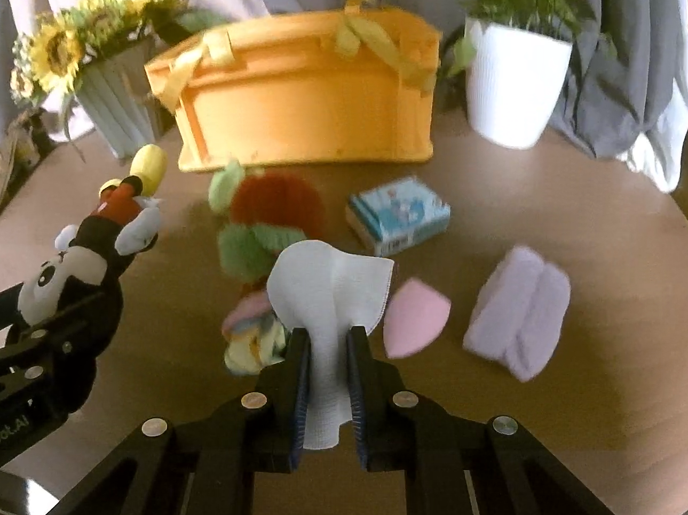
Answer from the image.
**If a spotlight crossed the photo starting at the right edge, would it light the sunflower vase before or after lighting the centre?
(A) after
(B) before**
A

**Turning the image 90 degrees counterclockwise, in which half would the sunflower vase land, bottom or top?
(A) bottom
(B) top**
A

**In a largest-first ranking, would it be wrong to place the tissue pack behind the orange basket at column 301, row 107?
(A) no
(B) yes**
A

